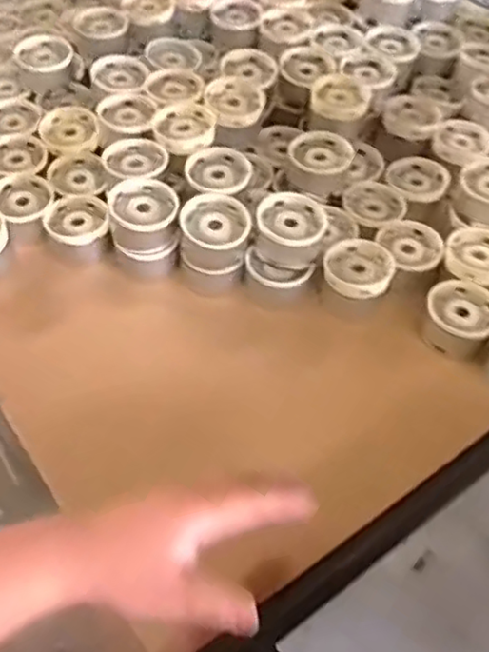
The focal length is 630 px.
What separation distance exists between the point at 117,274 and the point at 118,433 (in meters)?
0.174

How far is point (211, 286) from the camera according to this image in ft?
2.151

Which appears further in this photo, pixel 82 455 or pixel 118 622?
pixel 82 455

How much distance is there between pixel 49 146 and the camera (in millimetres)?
719

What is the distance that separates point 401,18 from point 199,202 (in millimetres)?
443

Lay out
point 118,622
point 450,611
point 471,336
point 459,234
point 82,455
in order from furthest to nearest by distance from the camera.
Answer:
point 459,234
point 471,336
point 82,455
point 118,622
point 450,611

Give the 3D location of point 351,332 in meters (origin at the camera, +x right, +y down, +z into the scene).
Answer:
(0.106, 0.008, 0.633)

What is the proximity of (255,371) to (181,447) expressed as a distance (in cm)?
10.1

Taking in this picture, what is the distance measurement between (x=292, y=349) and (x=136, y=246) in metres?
0.189

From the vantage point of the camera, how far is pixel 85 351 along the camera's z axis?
601 mm

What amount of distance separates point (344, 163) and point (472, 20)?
1.303 ft

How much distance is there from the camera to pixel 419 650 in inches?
15.66

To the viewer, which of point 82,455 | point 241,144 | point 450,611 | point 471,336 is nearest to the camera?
point 450,611

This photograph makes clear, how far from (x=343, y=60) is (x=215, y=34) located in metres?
0.178

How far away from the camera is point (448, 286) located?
632 millimetres

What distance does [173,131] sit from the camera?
2.256 ft

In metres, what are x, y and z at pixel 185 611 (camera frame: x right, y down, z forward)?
(-0.035, 0.167, 0.359)

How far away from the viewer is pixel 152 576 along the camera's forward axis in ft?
1.198

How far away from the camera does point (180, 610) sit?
359 mm

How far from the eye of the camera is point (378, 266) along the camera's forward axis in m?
0.645

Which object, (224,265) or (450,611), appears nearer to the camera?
(450,611)

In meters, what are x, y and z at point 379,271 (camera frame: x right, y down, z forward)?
(0.134, -0.053, 0.640)

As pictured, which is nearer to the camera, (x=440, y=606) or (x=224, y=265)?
(x=440, y=606)
